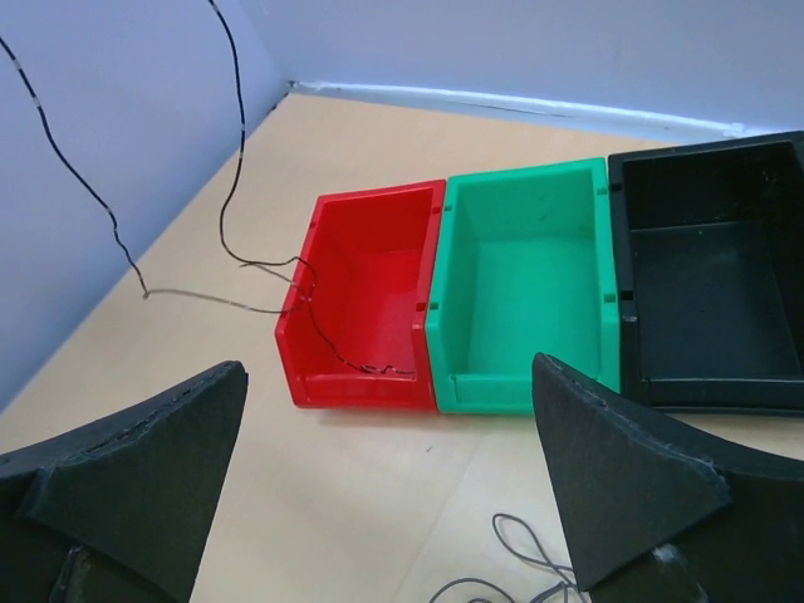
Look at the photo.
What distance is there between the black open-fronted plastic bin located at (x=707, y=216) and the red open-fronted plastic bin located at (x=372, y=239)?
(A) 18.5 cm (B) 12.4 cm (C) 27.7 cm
C
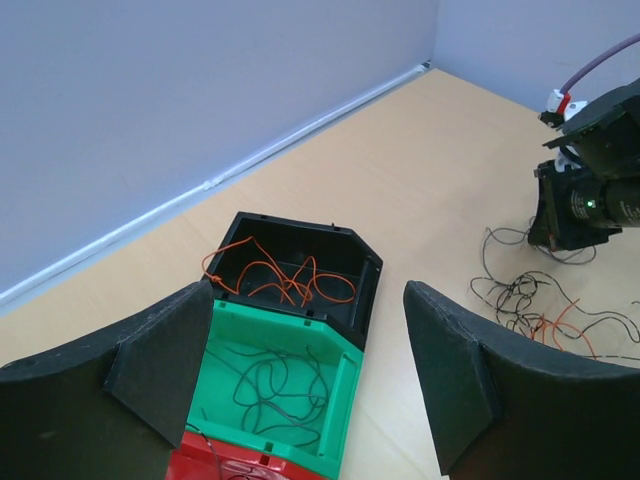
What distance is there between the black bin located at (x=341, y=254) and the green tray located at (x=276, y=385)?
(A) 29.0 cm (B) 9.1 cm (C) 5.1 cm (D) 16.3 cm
D
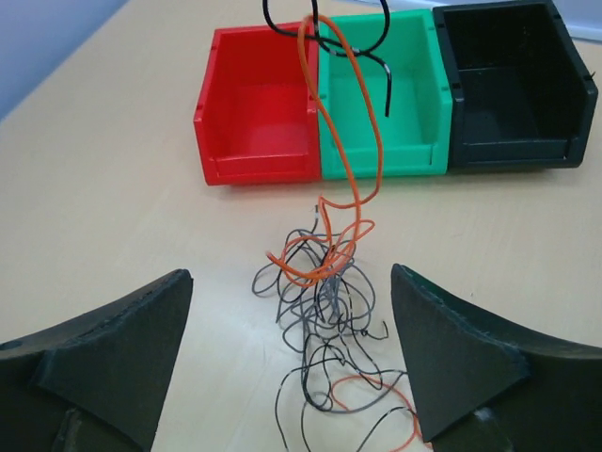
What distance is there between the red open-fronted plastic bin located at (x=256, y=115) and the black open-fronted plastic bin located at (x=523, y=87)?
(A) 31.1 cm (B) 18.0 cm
A
